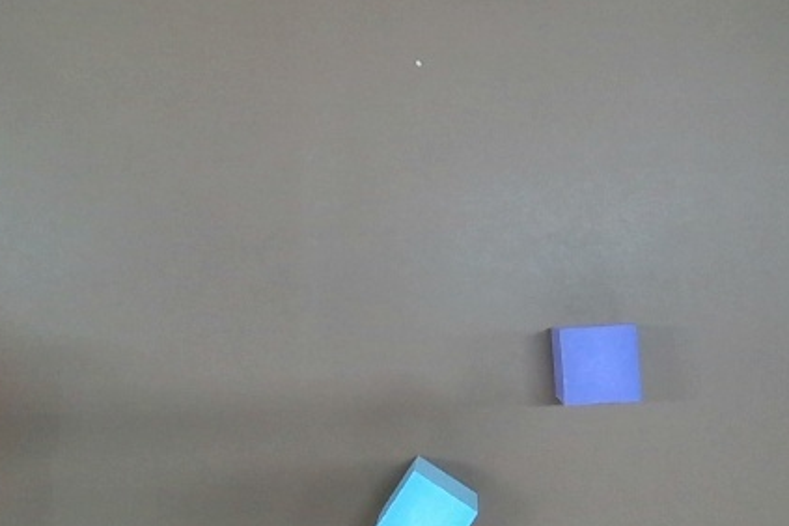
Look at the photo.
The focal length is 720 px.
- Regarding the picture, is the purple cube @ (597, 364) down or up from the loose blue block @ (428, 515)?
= up
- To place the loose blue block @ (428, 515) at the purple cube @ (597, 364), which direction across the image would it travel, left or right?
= right
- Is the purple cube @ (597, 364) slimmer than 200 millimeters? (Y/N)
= Y
